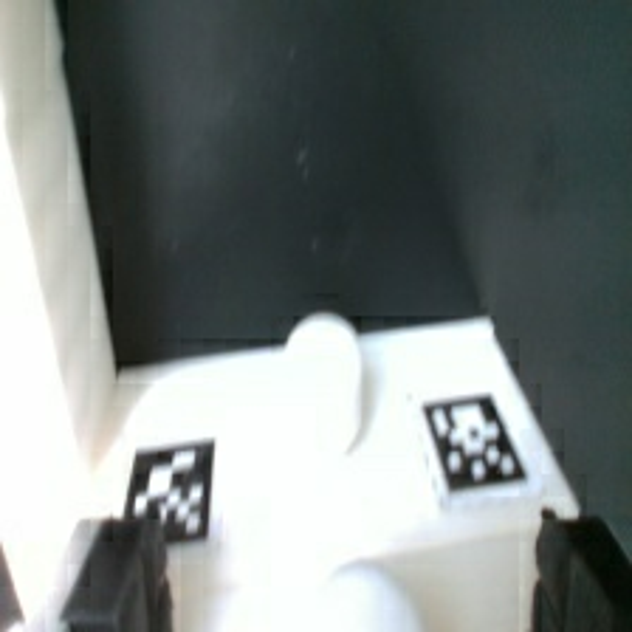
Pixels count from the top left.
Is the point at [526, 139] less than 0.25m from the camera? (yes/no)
Yes
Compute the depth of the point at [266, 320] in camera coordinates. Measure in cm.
12.8cm, roughly.
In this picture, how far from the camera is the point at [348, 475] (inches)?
Its depth is about 4.3in.
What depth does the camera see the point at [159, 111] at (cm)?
Estimated at 10.8cm.
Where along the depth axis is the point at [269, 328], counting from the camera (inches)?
It's roughly 5.1in from the lens.
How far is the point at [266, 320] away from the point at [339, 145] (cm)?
They're about 3.5cm apart.
